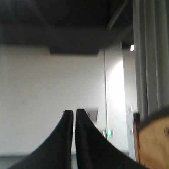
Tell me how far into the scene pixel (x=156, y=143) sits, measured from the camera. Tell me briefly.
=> The camera is 1.31 m from pixel (x=156, y=143).
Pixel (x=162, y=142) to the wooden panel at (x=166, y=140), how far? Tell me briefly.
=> Straight line: 0.05 m.
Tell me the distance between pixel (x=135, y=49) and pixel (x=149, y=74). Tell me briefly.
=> Just about 0.31 m.
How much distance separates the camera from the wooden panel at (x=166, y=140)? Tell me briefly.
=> Close to 1.20 m.
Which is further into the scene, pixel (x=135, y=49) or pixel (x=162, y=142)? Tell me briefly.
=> It's pixel (x=135, y=49).
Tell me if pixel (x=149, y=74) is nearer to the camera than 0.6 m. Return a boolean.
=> False
